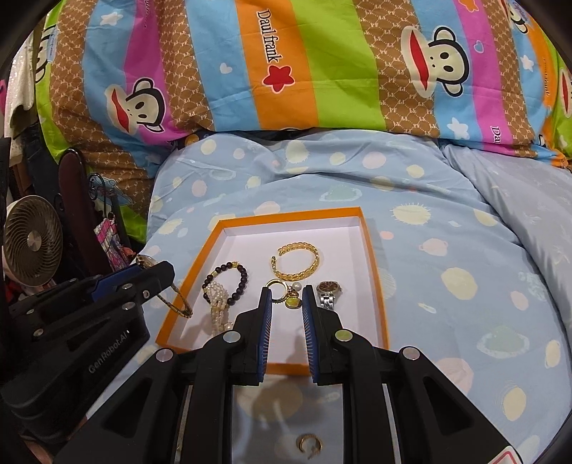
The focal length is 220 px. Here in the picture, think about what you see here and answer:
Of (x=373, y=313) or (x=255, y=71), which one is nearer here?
(x=373, y=313)

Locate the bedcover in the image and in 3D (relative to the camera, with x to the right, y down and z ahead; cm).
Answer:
[447, 250], at (20.2, 1.3, 22.6)

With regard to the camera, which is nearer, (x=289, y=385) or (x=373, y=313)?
(x=289, y=385)

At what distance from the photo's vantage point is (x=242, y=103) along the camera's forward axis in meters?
0.43

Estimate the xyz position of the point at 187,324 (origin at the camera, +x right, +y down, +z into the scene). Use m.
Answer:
(-0.111, 0.094, 0.217)

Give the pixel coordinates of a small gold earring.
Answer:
(309, 444)

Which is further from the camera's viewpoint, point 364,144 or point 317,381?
point 364,144

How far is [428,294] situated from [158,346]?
296 mm

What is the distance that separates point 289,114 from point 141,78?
1.411 ft

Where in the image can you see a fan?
[32,243]

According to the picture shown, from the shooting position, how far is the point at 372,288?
20.4 cm

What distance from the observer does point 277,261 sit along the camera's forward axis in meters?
0.27

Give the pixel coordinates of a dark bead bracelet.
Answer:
(229,282)

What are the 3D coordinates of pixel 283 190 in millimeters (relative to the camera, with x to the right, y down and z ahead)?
(-7, -90, 392)

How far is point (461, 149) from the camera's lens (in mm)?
382

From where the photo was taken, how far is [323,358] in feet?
0.23

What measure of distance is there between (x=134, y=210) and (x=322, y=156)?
57.5 centimetres

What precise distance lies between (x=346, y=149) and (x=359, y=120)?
8.5cm

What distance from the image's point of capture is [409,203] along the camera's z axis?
1.034 feet

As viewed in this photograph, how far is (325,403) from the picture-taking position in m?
0.13

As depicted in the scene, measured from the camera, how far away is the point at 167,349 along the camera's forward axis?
0.07m
